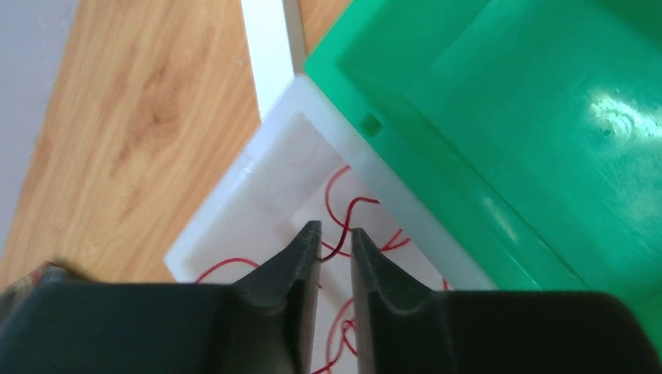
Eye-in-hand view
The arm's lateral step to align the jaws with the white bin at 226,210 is 2 in left.
